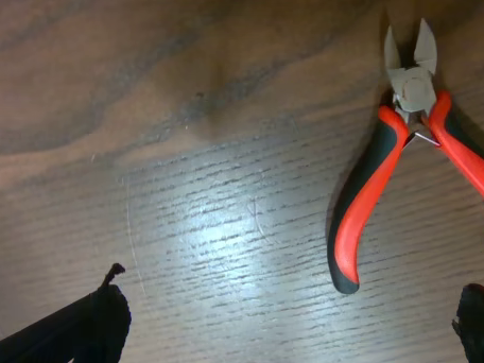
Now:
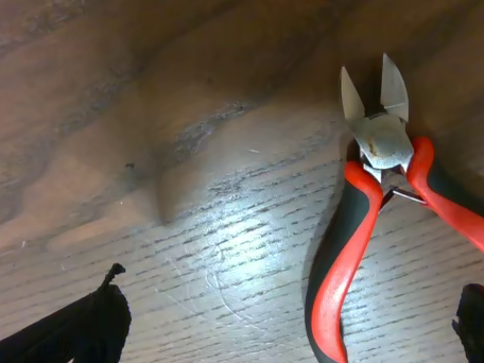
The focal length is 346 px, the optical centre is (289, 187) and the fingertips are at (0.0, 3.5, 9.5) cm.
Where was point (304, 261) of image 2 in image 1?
[332, 194]
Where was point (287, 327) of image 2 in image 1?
[308, 254]
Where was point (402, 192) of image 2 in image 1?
[422, 135]
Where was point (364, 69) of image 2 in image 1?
[403, 32]
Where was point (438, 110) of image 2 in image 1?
[456, 72]
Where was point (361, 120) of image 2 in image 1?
[398, 70]
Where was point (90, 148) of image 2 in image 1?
[169, 76]
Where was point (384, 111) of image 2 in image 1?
[416, 65]
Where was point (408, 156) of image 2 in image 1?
[431, 103]
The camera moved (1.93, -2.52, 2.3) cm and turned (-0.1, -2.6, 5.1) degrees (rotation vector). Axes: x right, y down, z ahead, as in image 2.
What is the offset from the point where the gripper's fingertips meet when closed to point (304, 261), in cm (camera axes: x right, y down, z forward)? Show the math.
Match in image 1: (332, 194)
Lens distortion: small
With the camera's turn undone = (332, 194) rotated by (0.1, 2.6, -5.1) degrees = (348, 189)
Shift in y = 189 - 261 = -72 px
Pixels from centre = 189 - 187 = 2 px
Depth = (focal length · move down - pixels from centre · move ahead) / shift = (346 · (-2.52) - 2 · 2.3) / (-72) = (-871.92 - 4.6) / (-72) = -876.52 / (-72) = 12.2 cm
Right of the camera = (x - centre x) · depth / focal length = (304 - 289) · 12.2 / 346 = 0.5 cm
Down from the camera = (y - centre y) · depth / focal length = (261 - 187) · 12.2 / 346 = 2.6 cm
Offset = (right, down, depth) - fingertips = (0.5, 2.6, 12.2) - (0.0, 3.5, 9.5) = (0.5, -0.9, 2.7) cm
Between the fingers? no
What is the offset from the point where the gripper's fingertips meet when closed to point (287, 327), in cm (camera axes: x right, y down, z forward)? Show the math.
Match in image 1: (308, 254)
Lens distortion: small
With the camera's turn undone = (308, 254) rotated by (0.1, 2.6, -5.1) degrees = (330, 251)
Shift in y = 251 - 327 = -76 px
Pixels from centre = 251 - 187 = 64 px
Depth = (focal length · move down - pixels from centre · move ahead) / shift = (346 · (-2.52) - 64 · 2.3) / (-76) = (-871.92 - 147.2) / (-76) = -1019.12 / (-76) = 13.4 cm
Right of the camera = (x - centre x) · depth / focal length = (287 - 289) · 13.4 / 346 = -0.1 cm
Down from the camera = (y - centre y) · depth / focal length = (327 - 187) · 13.4 / 346 = 5.4 cm
Offset = (right, down, depth) - fingertips = (-0.1, 5.4, 13.4) - (0.0, 3.5, 9.5) = (-0.1, 1.9, 3.9) cm
Between the fingers? no
